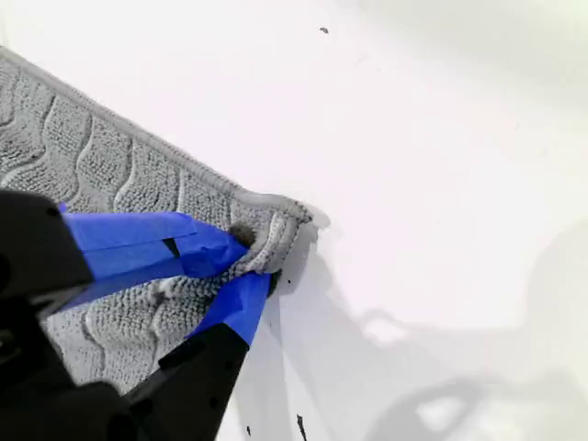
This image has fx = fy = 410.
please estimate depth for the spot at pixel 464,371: Depth: 5.2 in.
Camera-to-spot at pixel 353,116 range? Estimated at 5.4 in.
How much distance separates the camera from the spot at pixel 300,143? Looks like 5.7 in.
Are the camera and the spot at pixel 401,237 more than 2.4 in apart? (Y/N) Y
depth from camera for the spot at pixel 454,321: Looks like 5.1 in.
